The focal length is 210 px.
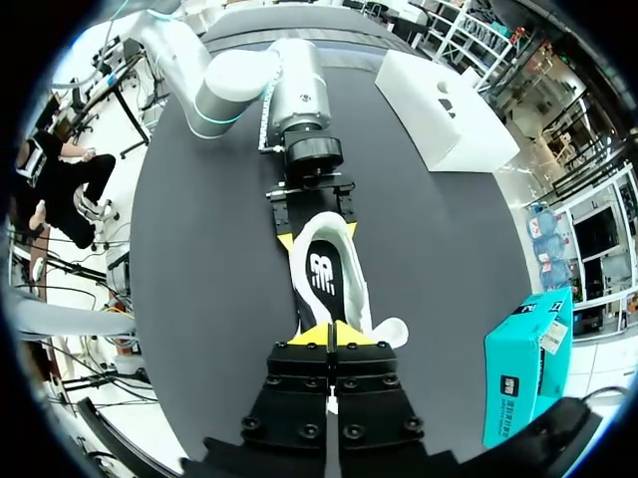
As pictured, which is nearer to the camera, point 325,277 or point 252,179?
point 325,277

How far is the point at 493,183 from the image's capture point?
0.492m

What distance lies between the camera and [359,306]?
0.873 ft

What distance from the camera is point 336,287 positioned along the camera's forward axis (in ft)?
0.957

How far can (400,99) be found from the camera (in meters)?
0.439

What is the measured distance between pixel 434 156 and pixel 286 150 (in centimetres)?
33.7

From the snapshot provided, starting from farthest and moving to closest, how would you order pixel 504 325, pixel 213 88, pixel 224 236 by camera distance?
1. pixel 504 325
2. pixel 224 236
3. pixel 213 88

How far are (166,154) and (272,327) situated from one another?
0.453m

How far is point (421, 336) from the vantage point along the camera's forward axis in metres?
0.329

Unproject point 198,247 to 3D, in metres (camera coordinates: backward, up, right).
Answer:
(-0.306, -0.004, -0.230)

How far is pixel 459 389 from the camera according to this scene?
307mm

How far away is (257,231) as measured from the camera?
1.091ft

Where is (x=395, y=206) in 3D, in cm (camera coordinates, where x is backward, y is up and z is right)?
(-39.1, 7.5, 12.1)

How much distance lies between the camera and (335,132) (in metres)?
0.420

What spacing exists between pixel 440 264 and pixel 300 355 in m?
0.372

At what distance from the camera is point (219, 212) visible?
1.081ft

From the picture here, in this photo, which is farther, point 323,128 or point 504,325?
point 504,325

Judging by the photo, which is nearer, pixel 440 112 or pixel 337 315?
pixel 337 315

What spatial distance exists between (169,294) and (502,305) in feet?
2.356

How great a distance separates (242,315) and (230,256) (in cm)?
9.7

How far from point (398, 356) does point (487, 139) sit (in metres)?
0.479

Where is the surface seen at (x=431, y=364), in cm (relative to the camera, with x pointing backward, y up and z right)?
(-31.6, -22.6, 18.5)

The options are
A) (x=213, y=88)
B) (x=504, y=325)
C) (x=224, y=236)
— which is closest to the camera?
(x=213, y=88)
